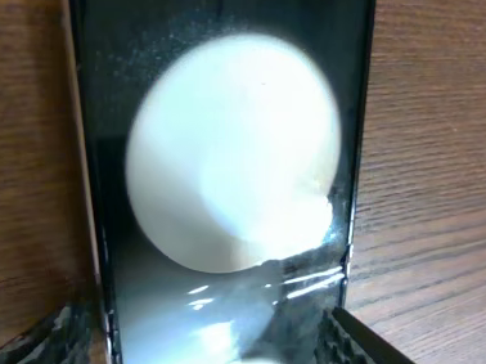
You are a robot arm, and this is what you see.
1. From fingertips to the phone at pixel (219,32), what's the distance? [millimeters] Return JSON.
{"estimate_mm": 64}
